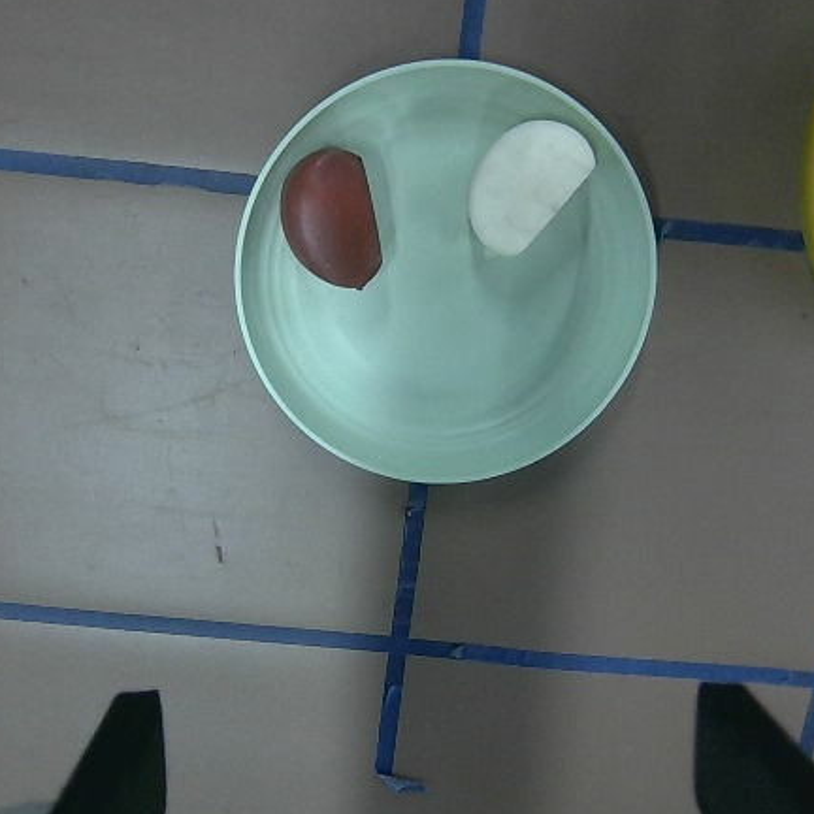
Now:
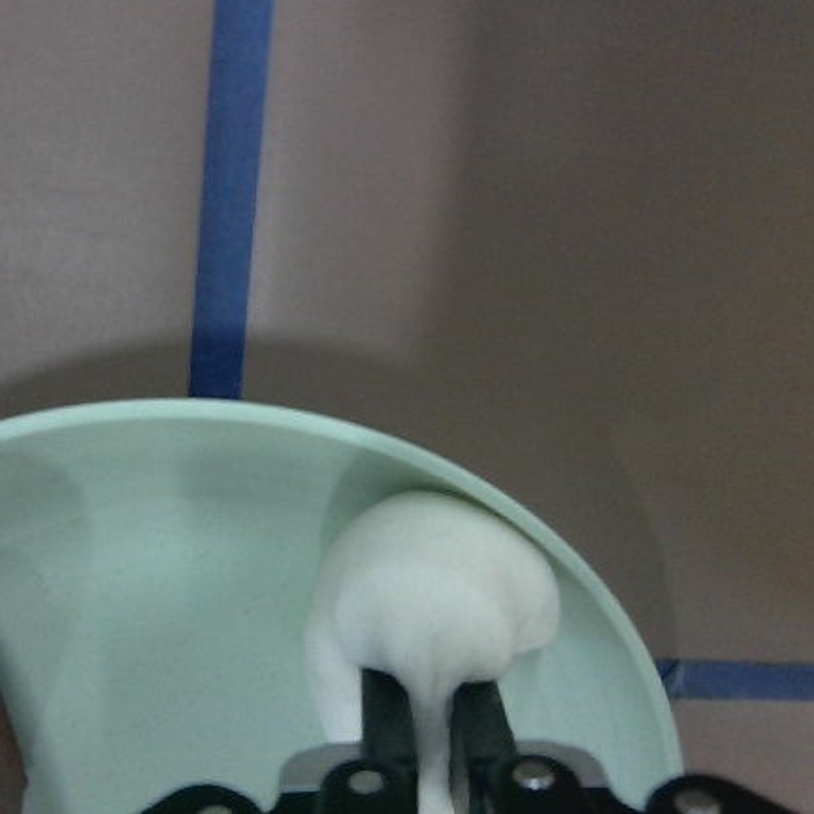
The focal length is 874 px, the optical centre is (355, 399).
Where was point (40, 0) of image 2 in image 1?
out of view
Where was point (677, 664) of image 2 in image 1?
[664, 221]
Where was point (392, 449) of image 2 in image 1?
[531, 83]
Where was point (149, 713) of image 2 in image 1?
[423, 229]
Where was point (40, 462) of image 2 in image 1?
[393, 96]
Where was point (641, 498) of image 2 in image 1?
[642, 133]
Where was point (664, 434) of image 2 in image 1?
[651, 102]
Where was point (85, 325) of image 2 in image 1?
[404, 51]
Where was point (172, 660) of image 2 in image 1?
[434, 203]
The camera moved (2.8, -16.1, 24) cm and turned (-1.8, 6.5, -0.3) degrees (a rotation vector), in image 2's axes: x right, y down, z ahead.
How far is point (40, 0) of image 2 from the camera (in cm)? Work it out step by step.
Match in image 1: out of view, so can't triangulate
Depth ~ 14.9 cm
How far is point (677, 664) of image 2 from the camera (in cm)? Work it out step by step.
Match in image 1: (664, 221)
Lens distortion: small
With the camera's turn undone = (664, 221) rotated by (1.8, -6.5, 0.3) degrees = (559, 200)
Disparity in y = 200 - 664 = -464 px
Pixels from centre = 200 - 399 = -199 px
Depth = (focal length * move down - pixels from centre * move ahead) / disparity = (874 * (-16.1) - (-199) * 24) / (-464) = (-14071.4 - (-4776)) / (-464) = -9295.4 / (-464) = 20.0 cm
